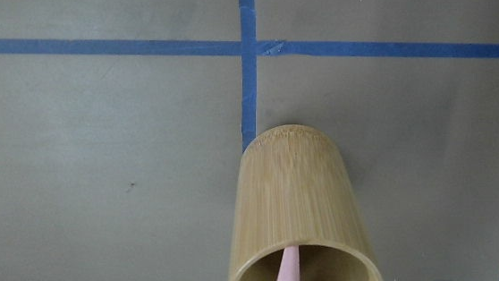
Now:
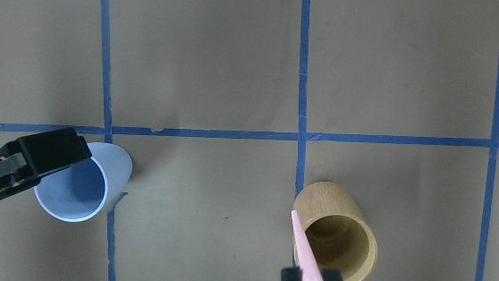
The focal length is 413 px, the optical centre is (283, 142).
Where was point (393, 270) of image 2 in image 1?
[390, 243]
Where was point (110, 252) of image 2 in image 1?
out of view
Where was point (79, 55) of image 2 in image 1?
out of view
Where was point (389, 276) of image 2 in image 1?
[383, 250]
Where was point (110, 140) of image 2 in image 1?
out of view
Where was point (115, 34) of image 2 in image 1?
out of view
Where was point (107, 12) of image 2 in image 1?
out of view
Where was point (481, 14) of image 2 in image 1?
out of view
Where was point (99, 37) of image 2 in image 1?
out of view
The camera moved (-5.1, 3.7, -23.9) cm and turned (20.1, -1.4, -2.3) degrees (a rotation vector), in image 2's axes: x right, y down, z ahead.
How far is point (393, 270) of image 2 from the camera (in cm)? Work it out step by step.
Match in image 1: (390, 243)
Lens distortion: small
With the camera's turn undone = (390, 243) rotated by (-20.1, 1.4, 2.3) degrees = (412, 426)
Shift in y = 426 − 270 = 156 px
Pixels from centre = 426 − 142 = 284 px
Depth = (focal length × move down − pixels from centre × move ahead) ÷ shift = (413 × 3.7 − 284 × (-23.9)) ÷ 156 = (1528.1 − (-6787.6)) ÷ 156 = 8315.7 ÷ 156 = 53.3 cm
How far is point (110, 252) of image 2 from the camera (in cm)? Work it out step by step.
Match in image 1: out of view, so can't triangulate
Depth by eye ≈ 54.7 cm
